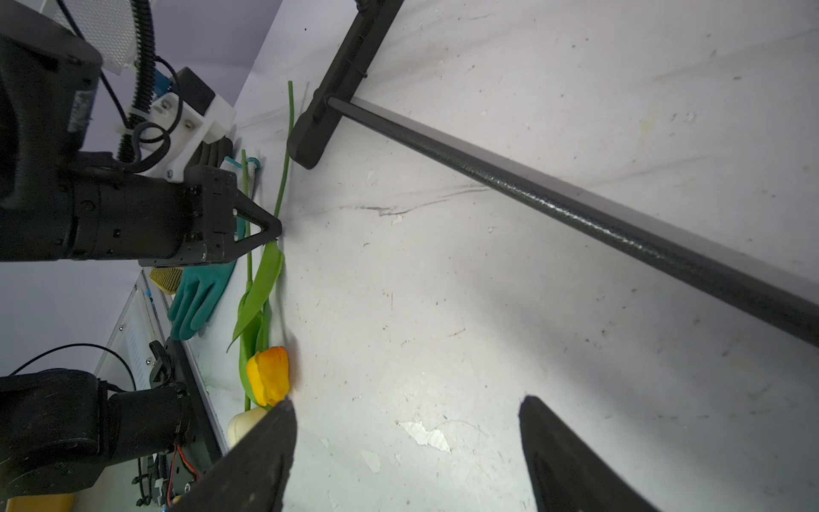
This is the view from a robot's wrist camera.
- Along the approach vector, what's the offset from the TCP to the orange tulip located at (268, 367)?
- Roughly 11.7 cm.
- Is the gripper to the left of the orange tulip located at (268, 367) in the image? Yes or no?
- no
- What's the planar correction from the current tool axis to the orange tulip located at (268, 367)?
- Left by 11.9 cm and down by 10.8 cm.
